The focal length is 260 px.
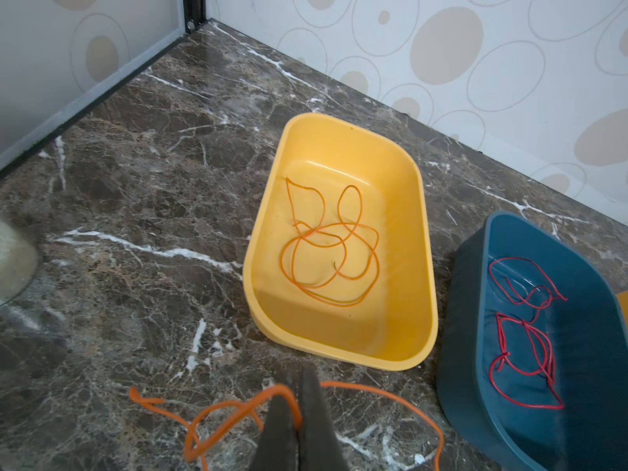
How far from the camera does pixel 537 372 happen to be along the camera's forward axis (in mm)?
297

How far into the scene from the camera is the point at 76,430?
0.548ft

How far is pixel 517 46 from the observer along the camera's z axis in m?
0.429

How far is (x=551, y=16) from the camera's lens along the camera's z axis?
0.397 meters

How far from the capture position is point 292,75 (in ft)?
1.468

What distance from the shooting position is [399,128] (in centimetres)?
46.9

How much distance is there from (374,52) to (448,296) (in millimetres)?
404

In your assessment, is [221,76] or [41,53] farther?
[221,76]

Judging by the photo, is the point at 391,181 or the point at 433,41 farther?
the point at 433,41

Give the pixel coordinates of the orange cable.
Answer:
(384, 392)

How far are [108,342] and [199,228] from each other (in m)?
0.117

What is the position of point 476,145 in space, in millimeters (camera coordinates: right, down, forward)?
(322, -168, 551)

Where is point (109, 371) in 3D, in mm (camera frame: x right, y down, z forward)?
(-154, 96, 187)

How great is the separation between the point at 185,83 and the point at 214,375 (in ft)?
1.155

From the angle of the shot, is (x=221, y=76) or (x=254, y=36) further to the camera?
(x=254, y=36)

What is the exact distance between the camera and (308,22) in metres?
0.464

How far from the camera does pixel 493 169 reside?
500mm

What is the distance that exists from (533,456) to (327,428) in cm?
31.3
